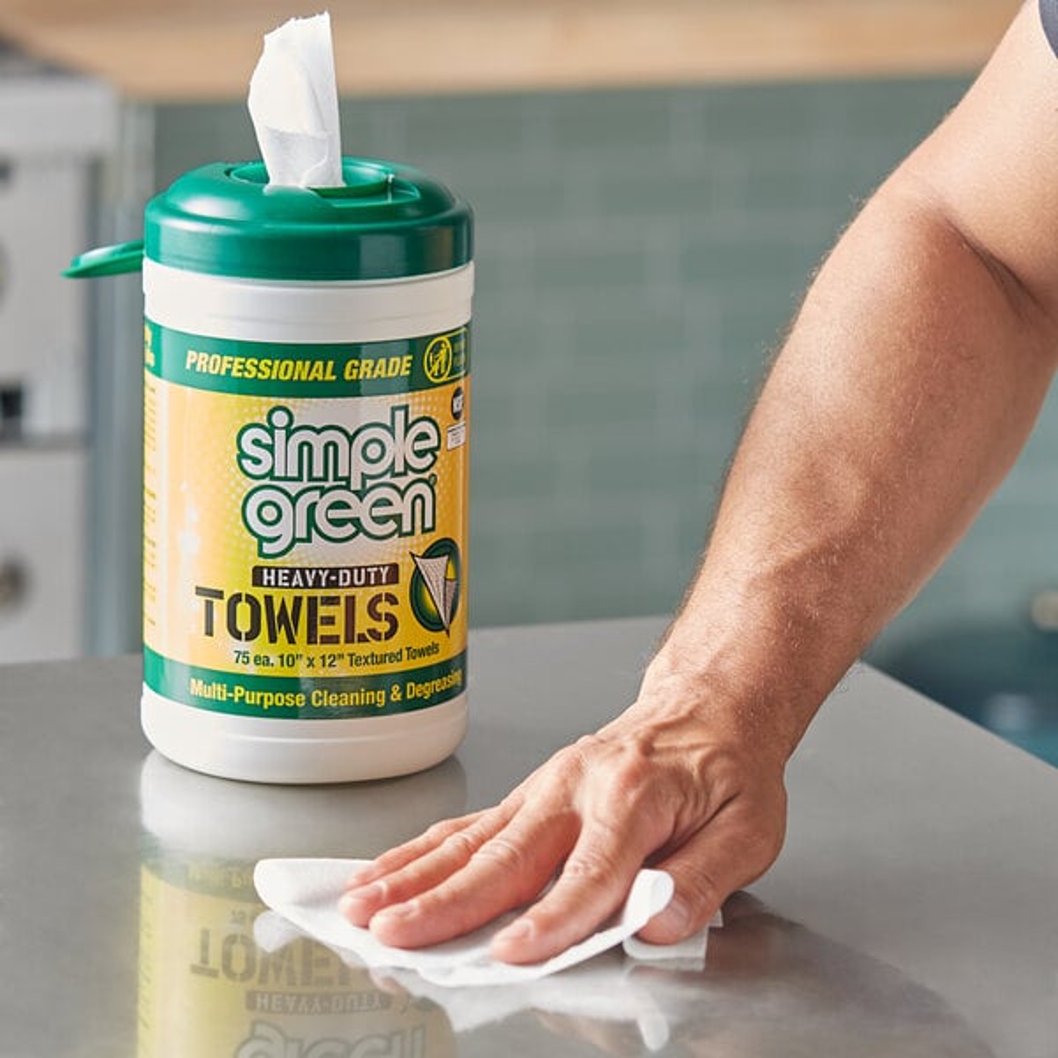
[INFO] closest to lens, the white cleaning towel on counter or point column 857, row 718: the white cleaning towel on counter
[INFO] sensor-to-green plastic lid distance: 134 cm
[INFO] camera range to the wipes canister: 136 cm
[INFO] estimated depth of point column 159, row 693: 141 cm
